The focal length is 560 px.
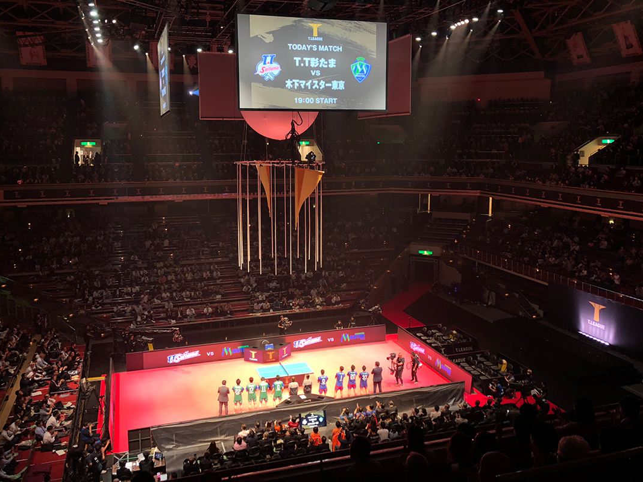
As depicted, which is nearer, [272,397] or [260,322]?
[272,397]

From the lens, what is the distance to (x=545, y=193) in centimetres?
2729

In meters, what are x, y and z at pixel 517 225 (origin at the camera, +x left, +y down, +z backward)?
(-10.56, -0.83, -29.99)

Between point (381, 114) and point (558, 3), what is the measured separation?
58.2 feet

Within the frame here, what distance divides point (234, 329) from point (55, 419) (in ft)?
35.1

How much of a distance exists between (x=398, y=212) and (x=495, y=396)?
67.9 ft

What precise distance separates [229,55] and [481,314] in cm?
2013

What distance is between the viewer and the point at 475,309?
28761 mm

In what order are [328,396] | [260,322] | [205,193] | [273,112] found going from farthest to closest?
[205,193] > [260,322] > [328,396] > [273,112]

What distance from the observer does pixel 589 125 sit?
2865 cm

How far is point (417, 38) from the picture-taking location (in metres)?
19.0

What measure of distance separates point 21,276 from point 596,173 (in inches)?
1063

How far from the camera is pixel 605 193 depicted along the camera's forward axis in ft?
78.4

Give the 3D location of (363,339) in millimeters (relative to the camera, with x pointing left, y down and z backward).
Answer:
(-1903, 4443, -25093)

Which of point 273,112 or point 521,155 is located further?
point 521,155

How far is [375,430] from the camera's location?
1444 cm

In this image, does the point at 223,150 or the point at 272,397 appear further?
the point at 223,150

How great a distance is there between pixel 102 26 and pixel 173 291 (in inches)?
476

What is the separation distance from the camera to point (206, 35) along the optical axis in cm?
1952

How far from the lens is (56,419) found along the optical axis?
15.6 m

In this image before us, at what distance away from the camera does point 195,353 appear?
22.8m

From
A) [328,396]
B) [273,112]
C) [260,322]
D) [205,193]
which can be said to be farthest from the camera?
[205,193]

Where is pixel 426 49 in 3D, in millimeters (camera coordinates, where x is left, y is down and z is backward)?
(-6742, -12339, -35778)
